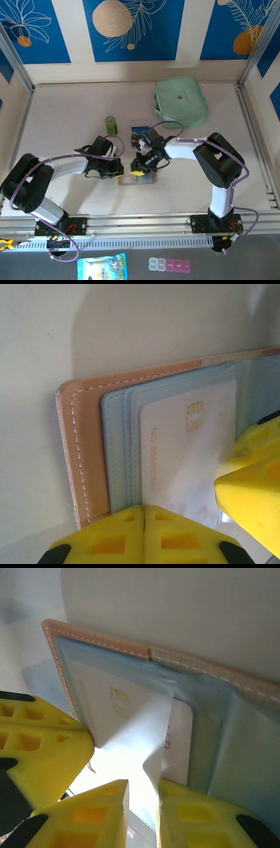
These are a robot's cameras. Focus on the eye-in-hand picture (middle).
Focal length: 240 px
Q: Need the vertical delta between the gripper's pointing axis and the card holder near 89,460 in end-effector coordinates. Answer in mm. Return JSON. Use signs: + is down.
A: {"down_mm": -28}
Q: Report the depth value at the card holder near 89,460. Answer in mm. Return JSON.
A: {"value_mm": 79}
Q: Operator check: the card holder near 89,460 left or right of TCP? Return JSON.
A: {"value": "left"}
